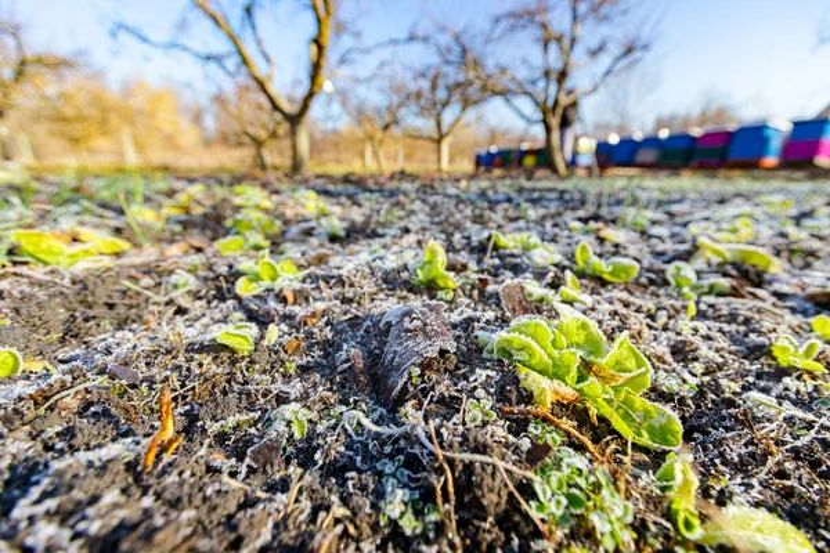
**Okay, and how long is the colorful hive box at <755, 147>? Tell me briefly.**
Roughly 0.58 meters at its longest.

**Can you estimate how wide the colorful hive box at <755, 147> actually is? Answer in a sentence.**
That'd be about 0.41 meters.

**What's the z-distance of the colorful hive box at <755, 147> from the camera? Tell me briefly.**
Around 3.97 meters.

